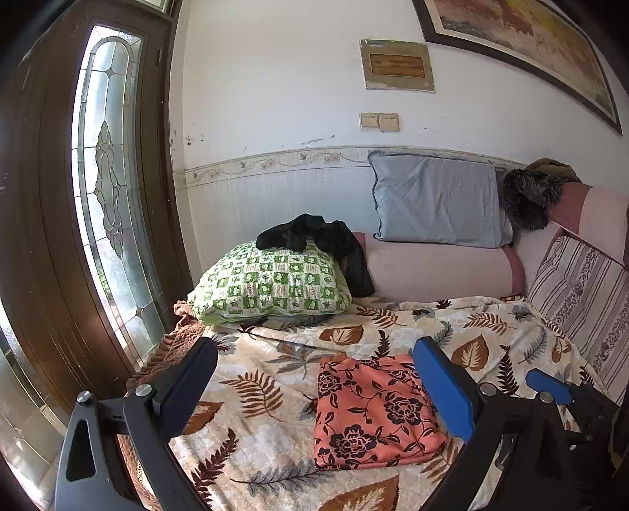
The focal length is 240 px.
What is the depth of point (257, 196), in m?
1.104
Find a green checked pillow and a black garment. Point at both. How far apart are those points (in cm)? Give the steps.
Green checked pillow: at (252, 282), depth: about 72.2 cm
Black garment: at (333, 238), depth: about 85.7 cm
Difference in the image plane: about 29.9 cm
Depth difference = 85.7 - 72.2 = 13.5 cm
Distance = sqrt(difference in the image plane^2 + depth difference^2) = sqrt(29.9^2 + 13.5^2) = 32.8 cm
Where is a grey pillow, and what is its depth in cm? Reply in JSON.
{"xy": [429, 199], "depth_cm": 85.0}
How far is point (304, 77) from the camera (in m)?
0.848
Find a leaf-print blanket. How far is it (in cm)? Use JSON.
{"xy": [245, 451], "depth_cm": 35.2}
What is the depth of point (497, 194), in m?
0.786
